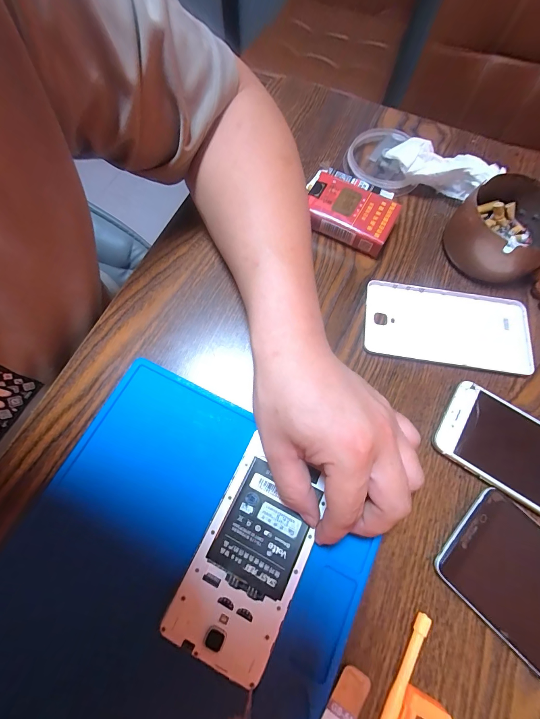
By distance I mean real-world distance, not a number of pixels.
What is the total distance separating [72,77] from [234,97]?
0.117 metres

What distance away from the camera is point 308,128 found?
1.229 feet

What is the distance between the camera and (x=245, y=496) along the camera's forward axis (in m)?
0.224

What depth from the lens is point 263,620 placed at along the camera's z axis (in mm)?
197

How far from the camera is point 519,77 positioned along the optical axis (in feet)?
2.394

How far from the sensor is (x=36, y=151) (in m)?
0.182

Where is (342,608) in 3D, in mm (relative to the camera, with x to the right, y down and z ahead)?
(48, 166, 207)

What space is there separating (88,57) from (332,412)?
244mm

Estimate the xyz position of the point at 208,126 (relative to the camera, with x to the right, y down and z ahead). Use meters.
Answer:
(-0.047, -0.178, 0.237)

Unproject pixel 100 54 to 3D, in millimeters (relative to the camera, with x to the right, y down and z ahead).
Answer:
(-96, -173, 176)

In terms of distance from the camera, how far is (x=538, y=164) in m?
0.362

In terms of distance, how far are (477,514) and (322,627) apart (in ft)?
0.436

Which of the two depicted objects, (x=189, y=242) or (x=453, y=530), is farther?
(x=189, y=242)

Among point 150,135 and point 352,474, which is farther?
point 150,135

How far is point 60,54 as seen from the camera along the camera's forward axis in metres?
0.165

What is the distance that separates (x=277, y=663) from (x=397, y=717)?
75 millimetres

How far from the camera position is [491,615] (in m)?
0.201

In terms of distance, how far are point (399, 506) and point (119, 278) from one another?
56.6 centimetres

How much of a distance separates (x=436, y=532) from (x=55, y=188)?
1.162ft

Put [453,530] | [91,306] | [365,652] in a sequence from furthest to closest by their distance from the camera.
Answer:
[91,306], [453,530], [365,652]

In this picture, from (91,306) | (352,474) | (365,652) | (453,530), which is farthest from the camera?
(91,306)

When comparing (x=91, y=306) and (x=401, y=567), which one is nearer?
(x=401, y=567)

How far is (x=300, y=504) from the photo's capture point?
0.202 meters
